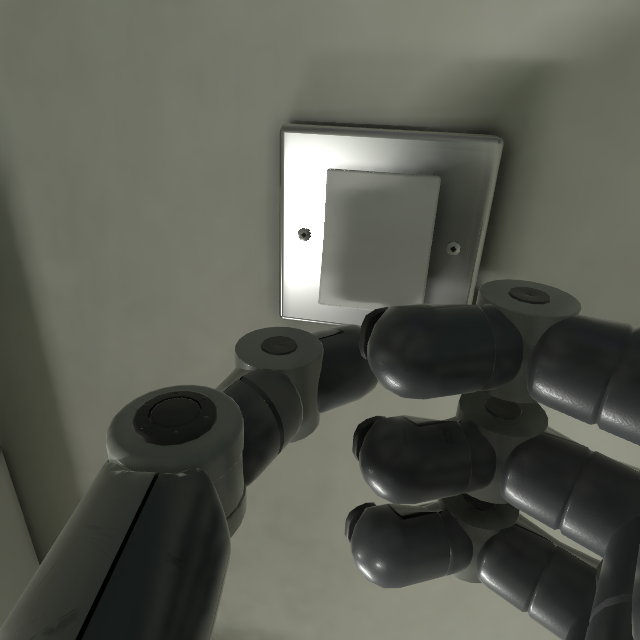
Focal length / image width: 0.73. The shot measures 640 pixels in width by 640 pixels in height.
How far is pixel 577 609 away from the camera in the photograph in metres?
0.108

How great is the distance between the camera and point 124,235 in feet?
0.752

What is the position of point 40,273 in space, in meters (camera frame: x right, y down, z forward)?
(-0.148, -0.025, 0.249)

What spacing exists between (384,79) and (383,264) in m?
0.070

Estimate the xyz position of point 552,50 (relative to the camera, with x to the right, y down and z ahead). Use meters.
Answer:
(0.081, -0.094, 0.165)

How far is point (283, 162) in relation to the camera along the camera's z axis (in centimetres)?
19.1

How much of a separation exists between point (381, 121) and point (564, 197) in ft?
0.254

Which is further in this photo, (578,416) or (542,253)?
(542,253)

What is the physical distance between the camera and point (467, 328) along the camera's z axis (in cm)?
9.4

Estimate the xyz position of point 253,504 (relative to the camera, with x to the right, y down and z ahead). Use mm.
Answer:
(-41, 114, 291)

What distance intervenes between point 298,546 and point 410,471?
0.743 ft

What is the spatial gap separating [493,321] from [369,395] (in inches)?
5.87

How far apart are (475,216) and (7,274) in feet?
0.786

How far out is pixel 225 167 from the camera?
0.205m

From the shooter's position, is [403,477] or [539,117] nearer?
[403,477]

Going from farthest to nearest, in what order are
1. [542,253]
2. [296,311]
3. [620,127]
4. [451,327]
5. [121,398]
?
[121,398]
[296,311]
[542,253]
[620,127]
[451,327]

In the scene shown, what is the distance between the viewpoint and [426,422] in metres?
0.112

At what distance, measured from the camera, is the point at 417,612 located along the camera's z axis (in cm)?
30.4

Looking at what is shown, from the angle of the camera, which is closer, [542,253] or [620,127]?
[620,127]

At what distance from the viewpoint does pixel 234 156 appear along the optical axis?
0.202 metres

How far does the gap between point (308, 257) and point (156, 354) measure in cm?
10.8

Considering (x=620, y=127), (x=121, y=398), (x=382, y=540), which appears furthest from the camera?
(x=121, y=398)

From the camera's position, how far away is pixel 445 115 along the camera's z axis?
7.08 inches
